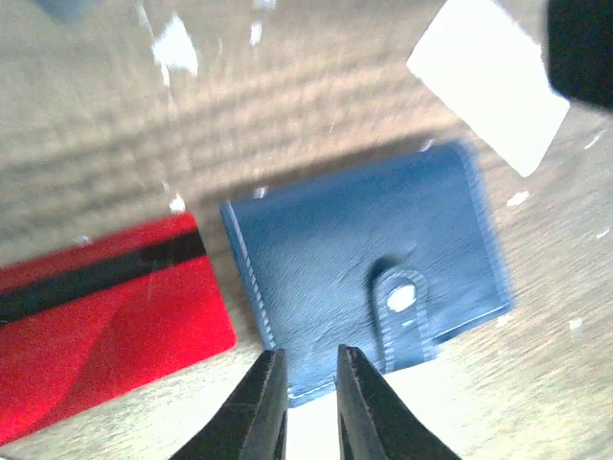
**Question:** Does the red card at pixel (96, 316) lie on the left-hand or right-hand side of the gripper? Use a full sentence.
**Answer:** From the hand's current position, the red card at pixel (96, 316) is to the left.

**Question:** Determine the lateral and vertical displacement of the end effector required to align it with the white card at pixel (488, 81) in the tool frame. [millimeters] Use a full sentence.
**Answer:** The planar move that aligns the end effector with the white card at pixel (488, 81) is 85 mm to the right and 62 mm up.

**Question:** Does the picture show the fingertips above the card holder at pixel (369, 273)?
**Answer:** No.

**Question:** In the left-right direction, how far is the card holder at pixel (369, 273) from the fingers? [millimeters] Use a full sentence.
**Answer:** The lateral move that lines the hand up with the card holder is 21 mm to the right.

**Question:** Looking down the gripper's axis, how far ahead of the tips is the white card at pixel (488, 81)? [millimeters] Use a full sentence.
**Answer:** In the pointing direction, the distance still to close between the jaws and the white card at pixel (488, 81) is 122 mm.

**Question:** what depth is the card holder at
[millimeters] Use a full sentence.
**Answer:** The card holder has a depth from the camera of 140 mm.

